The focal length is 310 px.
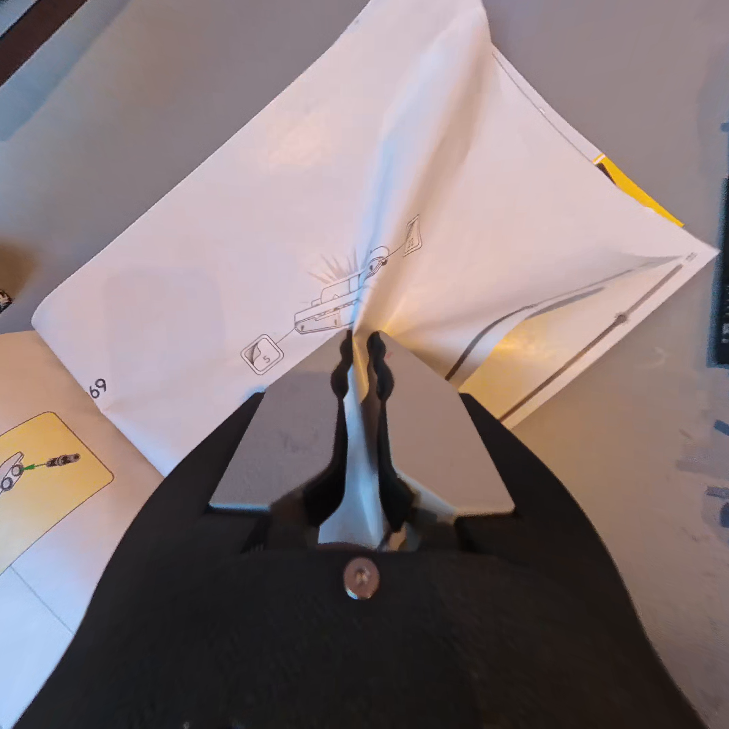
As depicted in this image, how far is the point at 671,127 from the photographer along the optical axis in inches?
6.20

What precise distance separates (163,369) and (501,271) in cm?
16.9

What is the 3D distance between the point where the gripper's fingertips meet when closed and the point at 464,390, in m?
0.056

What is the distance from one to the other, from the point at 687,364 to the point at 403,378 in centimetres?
15.6

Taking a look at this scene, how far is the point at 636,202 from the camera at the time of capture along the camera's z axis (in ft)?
0.510

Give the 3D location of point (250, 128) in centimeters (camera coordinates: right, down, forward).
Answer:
(-5.9, -12.3, 15.9)

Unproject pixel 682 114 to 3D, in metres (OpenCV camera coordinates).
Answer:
(0.164, -0.129, 0.158)

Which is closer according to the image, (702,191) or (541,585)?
(541,585)

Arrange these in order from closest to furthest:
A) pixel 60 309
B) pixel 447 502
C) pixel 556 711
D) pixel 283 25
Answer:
pixel 556 711, pixel 447 502, pixel 60 309, pixel 283 25

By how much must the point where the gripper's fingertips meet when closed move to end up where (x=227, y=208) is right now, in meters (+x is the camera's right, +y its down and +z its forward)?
(-0.068, -0.063, 0.000)

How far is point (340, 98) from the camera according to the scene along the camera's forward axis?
158 millimetres

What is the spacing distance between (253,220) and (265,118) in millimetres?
57

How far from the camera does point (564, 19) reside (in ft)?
0.528

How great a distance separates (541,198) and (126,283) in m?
0.208

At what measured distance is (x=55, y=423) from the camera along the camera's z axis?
5.07 inches

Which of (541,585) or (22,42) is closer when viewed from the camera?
(541,585)

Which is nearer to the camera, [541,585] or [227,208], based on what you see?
[541,585]

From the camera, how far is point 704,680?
14.4 centimetres

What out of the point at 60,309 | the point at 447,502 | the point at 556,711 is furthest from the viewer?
the point at 60,309

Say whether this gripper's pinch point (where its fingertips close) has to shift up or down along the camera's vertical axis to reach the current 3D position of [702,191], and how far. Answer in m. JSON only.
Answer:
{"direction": "up", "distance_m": 0.073}

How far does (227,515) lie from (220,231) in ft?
0.451

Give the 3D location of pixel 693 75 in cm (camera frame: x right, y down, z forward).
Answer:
(17.0, -15.0, 15.8)

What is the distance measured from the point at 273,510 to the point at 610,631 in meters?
0.060

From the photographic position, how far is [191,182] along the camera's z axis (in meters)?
0.156

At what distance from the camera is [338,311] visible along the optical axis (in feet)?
0.487

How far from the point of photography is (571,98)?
15.9cm

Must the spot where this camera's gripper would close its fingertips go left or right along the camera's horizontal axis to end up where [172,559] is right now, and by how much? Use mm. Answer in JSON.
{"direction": "left", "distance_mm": 35}
